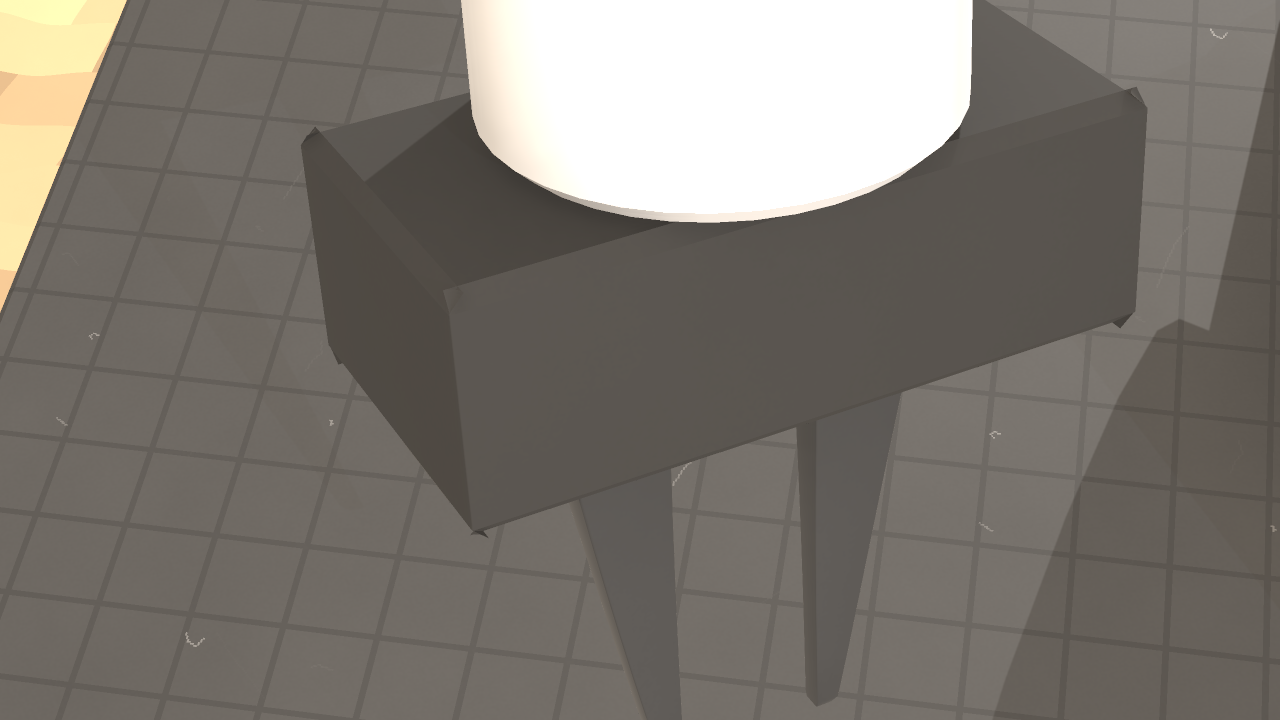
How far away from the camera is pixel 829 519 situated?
39.2 cm

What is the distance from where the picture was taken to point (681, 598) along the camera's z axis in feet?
1.722

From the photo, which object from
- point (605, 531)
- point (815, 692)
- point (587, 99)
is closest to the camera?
point (587, 99)

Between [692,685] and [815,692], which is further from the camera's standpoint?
[692,685]

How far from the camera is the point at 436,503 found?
1.777ft

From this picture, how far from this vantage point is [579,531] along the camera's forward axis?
376 mm

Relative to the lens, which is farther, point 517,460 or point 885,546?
point 885,546

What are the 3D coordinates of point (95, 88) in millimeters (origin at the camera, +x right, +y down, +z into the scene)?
(-131, -65, 620)

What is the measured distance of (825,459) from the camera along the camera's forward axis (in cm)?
38.5

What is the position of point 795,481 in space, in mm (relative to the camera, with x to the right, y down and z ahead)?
(33, 26, 542)

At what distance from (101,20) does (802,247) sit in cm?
132.0

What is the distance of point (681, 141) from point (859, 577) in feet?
0.359

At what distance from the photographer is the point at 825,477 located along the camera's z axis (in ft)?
1.270

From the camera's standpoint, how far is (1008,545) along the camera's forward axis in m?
0.530

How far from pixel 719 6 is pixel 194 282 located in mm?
299

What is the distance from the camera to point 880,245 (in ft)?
1.112

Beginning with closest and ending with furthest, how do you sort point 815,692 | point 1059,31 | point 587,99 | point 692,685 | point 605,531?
point 587,99 → point 605,531 → point 815,692 → point 692,685 → point 1059,31

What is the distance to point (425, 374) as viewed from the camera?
32.9 centimetres

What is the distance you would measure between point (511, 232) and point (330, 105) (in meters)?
0.298

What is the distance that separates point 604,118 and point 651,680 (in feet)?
0.356

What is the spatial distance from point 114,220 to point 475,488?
289 mm

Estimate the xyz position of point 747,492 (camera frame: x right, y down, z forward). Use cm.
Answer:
(2.3, 2.8, 54.1)

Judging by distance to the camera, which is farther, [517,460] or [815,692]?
[815,692]
